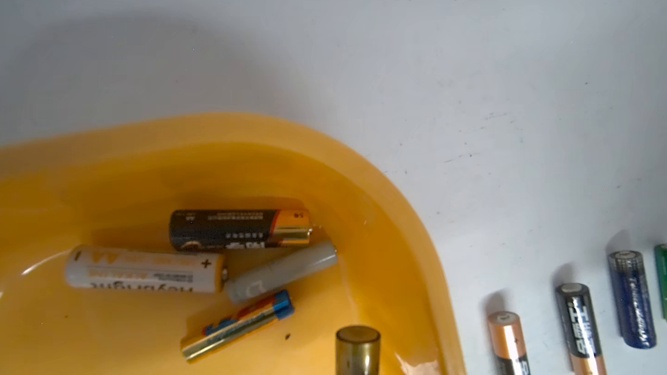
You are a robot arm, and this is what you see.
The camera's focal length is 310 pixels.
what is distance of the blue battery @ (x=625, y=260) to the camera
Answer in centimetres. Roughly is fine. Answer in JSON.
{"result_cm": 16}

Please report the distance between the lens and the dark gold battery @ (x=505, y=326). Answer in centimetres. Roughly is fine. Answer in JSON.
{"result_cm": 14}

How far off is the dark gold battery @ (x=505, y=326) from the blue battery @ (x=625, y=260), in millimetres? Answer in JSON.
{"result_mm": 74}

